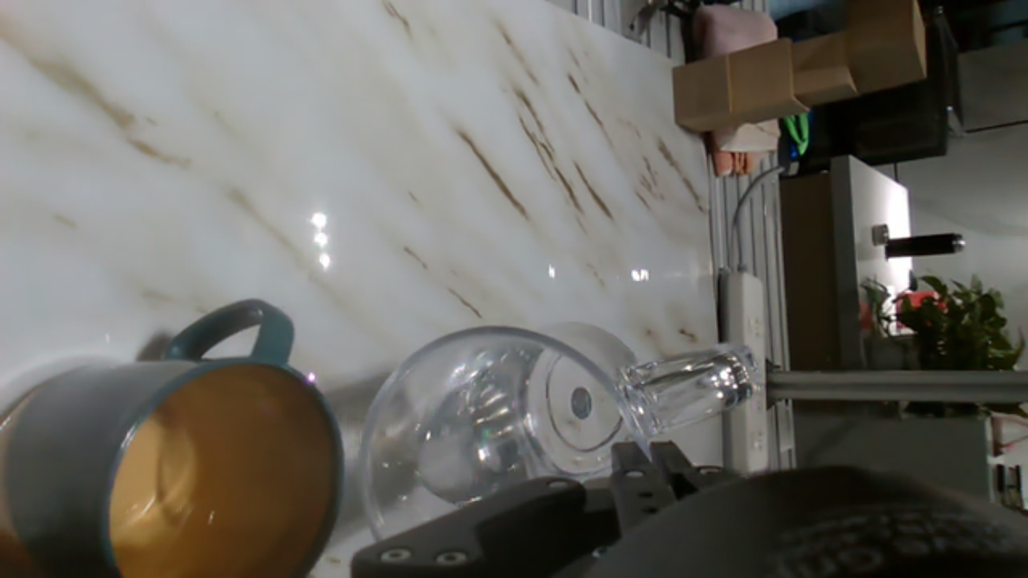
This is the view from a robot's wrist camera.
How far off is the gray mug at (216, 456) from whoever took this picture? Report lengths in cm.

approx. 30.6 centimeters

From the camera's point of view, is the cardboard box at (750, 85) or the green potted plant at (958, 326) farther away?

the green potted plant

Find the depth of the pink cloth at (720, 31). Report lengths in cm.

approx. 80.0 centimeters

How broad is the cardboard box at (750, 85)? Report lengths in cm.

approx. 7.1 centimeters

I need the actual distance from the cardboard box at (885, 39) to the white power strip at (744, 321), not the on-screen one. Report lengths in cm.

approx. 31.6 centimeters

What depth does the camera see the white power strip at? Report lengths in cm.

approx. 81.2 centimeters

